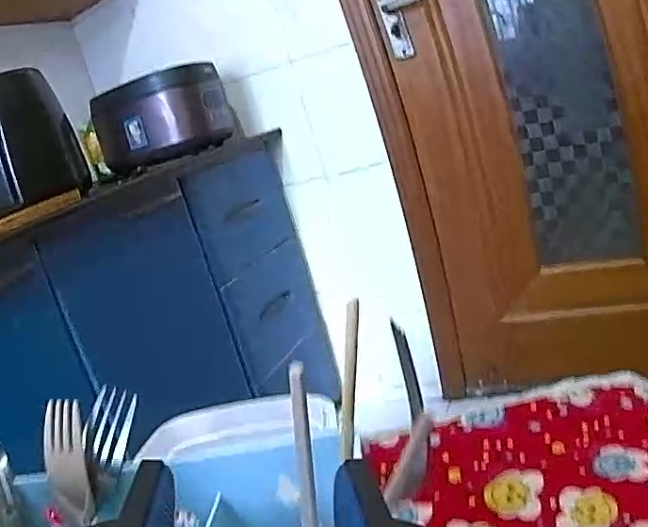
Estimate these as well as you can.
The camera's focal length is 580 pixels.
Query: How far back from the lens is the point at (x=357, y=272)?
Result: 150 centimetres.
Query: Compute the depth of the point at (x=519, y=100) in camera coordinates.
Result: 120 centimetres.
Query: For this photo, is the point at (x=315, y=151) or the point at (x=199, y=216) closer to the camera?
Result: The point at (x=199, y=216).
